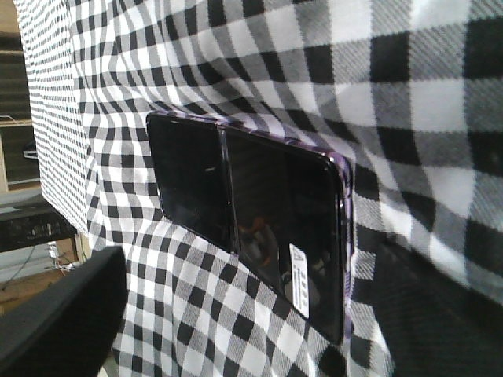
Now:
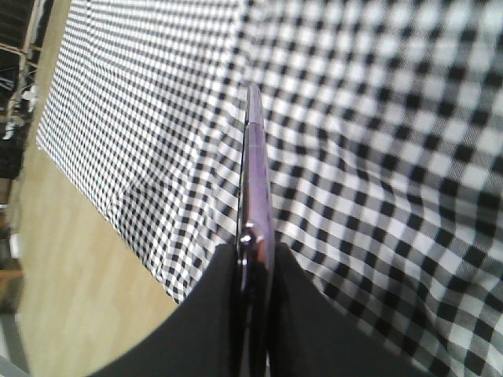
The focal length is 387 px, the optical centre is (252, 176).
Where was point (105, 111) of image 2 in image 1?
[64, 145]
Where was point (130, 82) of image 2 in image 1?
[71, 109]
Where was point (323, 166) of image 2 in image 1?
[136, 115]
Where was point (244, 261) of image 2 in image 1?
moved
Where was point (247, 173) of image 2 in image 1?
moved
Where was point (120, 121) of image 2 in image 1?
[74, 150]
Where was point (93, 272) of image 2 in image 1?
hidden
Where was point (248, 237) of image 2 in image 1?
moved
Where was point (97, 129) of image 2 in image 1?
[66, 166]
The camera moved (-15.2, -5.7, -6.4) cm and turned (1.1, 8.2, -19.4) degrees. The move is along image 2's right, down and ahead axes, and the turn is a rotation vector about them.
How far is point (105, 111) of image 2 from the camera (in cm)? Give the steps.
Same point in image 1: (64, 145)
Lens distortion: small
Without the rotation = (64, 145) rotated by (-1.1, -8.2, 19.4) degrees = (14, 75)
Disparity in x = 14 - 105 = -91 px
Pixels from centre = 14 - 252 = -238 px
Depth = (focal length * move right - pixels from centre * move ahead) / disparity = (387 * (-15.2) - (-238) * (-6.4)) / (-91) = (-5882.4 - 1523.2) / (-91) = -7405.6 / (-91) = 81.4 cm
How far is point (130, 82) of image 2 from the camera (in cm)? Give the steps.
Same point in image 1: (71, 109)
Lens distortion: small
Without the rotation = (71, 109) rotated by (-1.1, -8.2, 19.4) degrees = (35, 42)
Disparity in x = 35 - 130 = -95 px
Pixels from centre = 35 - 252 = -217 px
Depth = (focal length * move right - pixels from centre * move ahead) / disparity = (387 * (-15.2) - (-217) * (-6.4)) / (-95) = (-5882.4 - 1388.8) / (-95) = -7271.2 / (-95) = 76.5 cm
